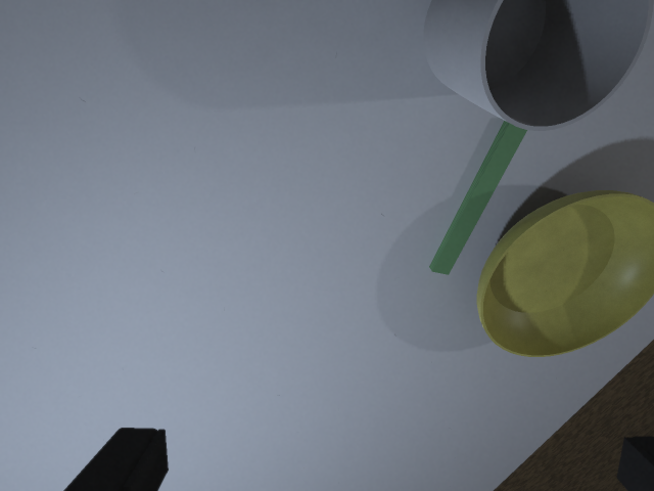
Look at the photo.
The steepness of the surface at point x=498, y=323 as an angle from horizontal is 50 degrees.
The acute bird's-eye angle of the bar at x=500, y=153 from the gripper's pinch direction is 73 degrees.
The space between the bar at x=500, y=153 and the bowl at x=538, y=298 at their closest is 1.9 centimetres.
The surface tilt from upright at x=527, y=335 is 37 degrees.
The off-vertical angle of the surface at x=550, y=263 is 90 degrees.
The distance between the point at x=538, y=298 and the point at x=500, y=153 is 14.2 centimetres.
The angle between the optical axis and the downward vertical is 32 degrees.
